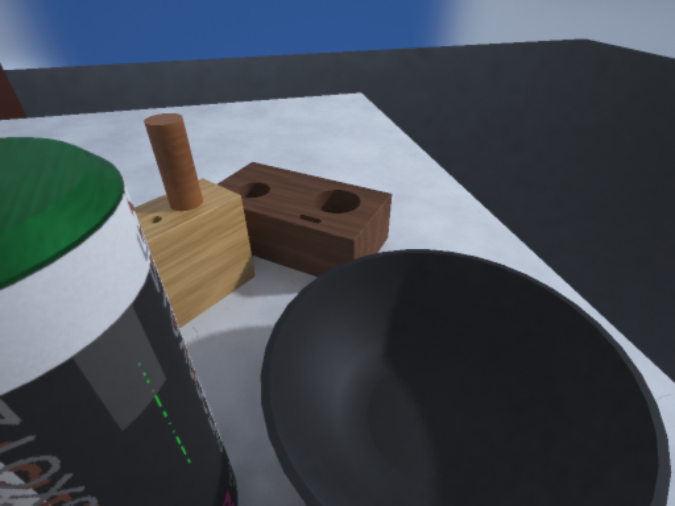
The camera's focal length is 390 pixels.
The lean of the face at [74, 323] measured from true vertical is 0 deg.
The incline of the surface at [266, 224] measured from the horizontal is 89 deg.
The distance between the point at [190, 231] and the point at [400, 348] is 121 mm.
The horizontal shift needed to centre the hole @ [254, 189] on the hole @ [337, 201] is 59 mm.
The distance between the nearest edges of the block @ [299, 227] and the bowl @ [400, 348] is 25 mm.
